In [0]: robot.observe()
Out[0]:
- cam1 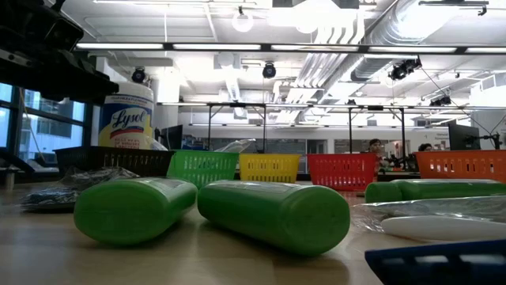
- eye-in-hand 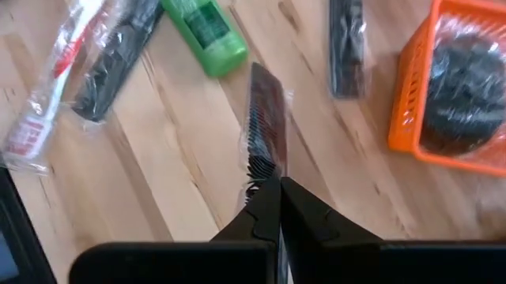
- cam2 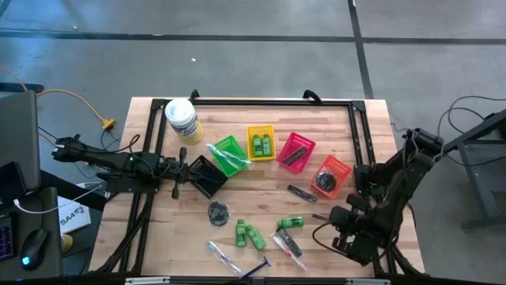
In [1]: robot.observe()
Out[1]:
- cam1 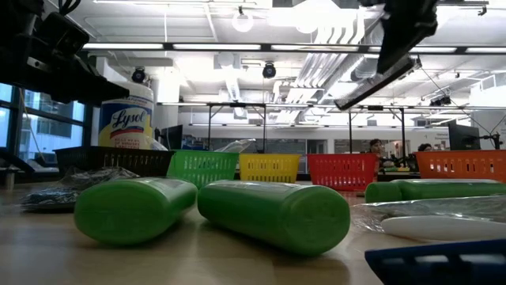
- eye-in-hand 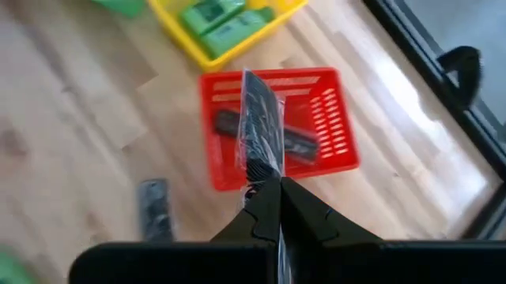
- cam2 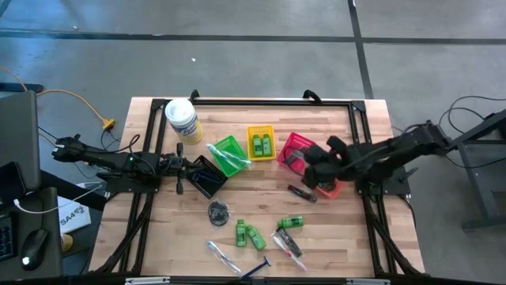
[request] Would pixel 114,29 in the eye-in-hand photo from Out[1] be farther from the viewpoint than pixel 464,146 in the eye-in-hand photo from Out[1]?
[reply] no
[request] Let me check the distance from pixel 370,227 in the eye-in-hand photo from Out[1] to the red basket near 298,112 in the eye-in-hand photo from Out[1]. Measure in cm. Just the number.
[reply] 17
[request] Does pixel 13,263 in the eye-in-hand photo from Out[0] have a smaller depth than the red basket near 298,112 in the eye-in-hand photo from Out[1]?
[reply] yes
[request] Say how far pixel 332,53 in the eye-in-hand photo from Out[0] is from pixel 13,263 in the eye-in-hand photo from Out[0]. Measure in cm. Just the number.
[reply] 31
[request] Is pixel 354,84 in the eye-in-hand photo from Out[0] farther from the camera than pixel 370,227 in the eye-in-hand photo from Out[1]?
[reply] no
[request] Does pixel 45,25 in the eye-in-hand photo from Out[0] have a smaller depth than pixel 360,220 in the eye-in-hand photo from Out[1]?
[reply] yes
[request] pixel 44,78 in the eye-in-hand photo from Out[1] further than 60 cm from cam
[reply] no
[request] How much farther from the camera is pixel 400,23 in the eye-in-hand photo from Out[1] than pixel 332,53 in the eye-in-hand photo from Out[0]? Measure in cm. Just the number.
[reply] 17
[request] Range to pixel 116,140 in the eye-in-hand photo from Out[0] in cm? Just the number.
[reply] 21
